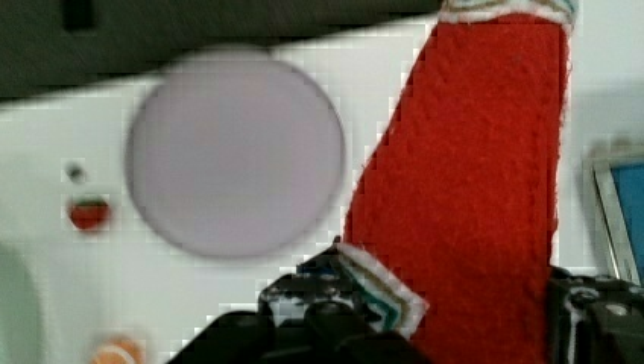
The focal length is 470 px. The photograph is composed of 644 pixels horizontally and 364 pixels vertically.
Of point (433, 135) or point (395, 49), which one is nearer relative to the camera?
point (433, 135)

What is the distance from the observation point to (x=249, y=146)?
1.725 feet

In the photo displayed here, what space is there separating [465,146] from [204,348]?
99 mm

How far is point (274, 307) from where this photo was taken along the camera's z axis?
115 millimetres

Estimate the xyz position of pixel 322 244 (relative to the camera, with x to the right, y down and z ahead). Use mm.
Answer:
(-8, 78, 542)

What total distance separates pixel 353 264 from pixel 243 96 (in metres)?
0.410

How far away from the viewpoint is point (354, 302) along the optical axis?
11.7 centimetres

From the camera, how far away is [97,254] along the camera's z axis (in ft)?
1.831

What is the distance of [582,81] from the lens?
1.705 feet

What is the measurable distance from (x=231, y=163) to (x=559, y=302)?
442 millimetres

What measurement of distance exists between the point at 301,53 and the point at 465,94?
38.9 centimetres

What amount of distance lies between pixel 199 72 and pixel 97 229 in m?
0.224

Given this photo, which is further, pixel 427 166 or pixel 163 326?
pixel 163 326

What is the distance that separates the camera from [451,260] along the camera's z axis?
139mm

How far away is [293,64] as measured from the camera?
519mm

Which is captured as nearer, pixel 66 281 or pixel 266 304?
pixel 266 304

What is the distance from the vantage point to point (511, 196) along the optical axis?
0.142m

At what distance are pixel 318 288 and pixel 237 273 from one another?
1.473 feet

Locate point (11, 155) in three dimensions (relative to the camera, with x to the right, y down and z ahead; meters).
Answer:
(-0.373, -0.026, 0.548)

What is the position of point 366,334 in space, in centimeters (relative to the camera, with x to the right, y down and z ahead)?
(0.7, 3.1, 9.2)

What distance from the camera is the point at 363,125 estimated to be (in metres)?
0.523
